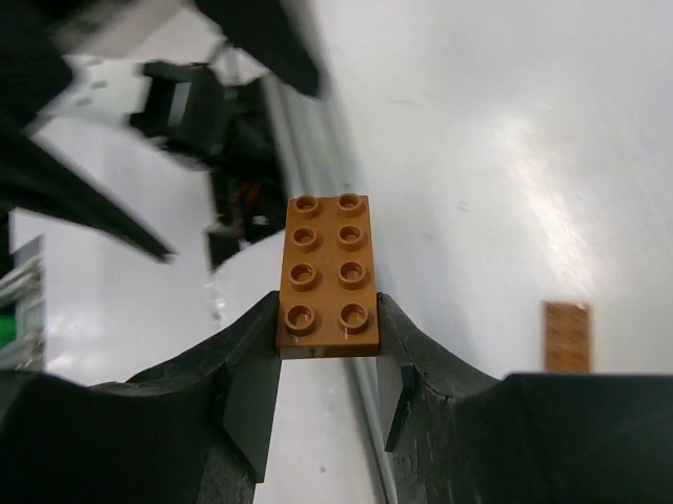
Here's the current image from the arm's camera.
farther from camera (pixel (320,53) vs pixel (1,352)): pixel (1,352)
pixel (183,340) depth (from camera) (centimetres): 50
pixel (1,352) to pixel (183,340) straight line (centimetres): 37
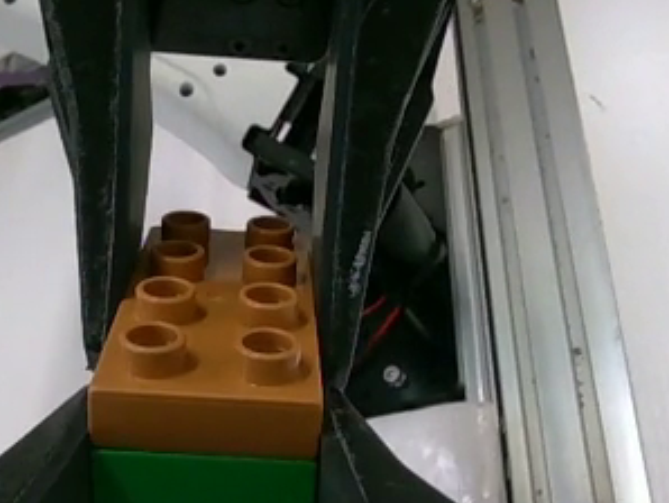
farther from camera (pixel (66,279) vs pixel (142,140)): pixel (66,279)
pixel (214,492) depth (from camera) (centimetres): 12
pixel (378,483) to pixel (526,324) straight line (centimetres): 42
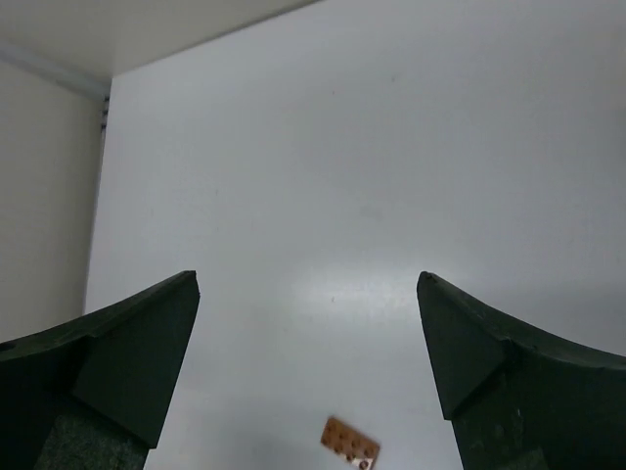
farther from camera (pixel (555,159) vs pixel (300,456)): pixel (300,456)
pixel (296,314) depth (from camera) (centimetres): 49
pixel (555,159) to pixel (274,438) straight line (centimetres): 45
